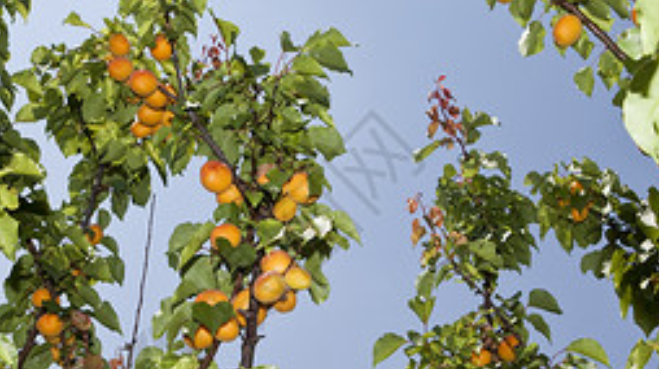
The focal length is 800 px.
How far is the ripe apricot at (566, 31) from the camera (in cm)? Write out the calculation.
Endpoints: (564, 13), (564, 49)
Real size ≈ 14.2 cm
Apparent size = 49 − 13 = 36 px
Depth = focal length × real size / apparent size = 800 × 14.2 / 36 = 315.6 cm
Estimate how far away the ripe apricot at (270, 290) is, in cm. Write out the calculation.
Endpoints: (270, 271), (270, 306)
Real size ≈ 9.6 cm
Apparent size = 306 − 271 = 35 px
Depth = focal length × real size / apparent size = 800 × 9.6 / 35 = 219.4 cm
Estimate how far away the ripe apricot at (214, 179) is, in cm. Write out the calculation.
Endpoints: (216, 160), (216, 194)
Real size ≈ 10.6 cm
Apparent size = 194 − 160 = 34 px
Depth = focal length × real size / apparent size = 800 × 10.6 / 34 = 249.4 cm
